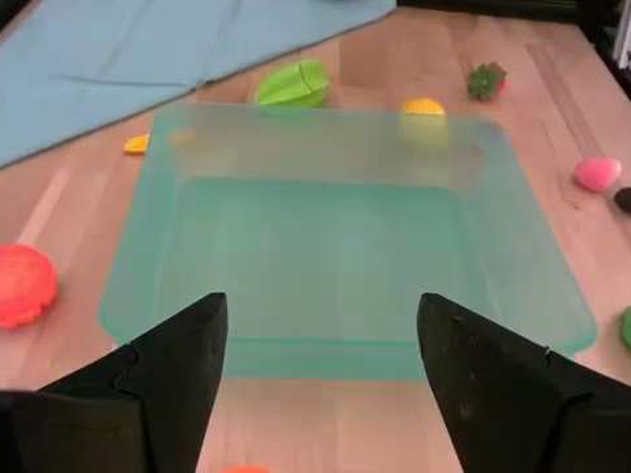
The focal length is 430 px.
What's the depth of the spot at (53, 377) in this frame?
Approximately 23 cm

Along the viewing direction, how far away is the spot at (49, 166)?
Approximately 34 cm

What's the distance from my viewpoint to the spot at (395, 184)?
Approximately 37 cm

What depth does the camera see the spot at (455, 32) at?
Approximately 56 cm

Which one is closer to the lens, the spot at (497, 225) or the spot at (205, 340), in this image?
The spot at (205, 340)

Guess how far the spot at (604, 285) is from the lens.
Approximately 33 cm

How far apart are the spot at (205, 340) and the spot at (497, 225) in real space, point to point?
Approximately 28 cm

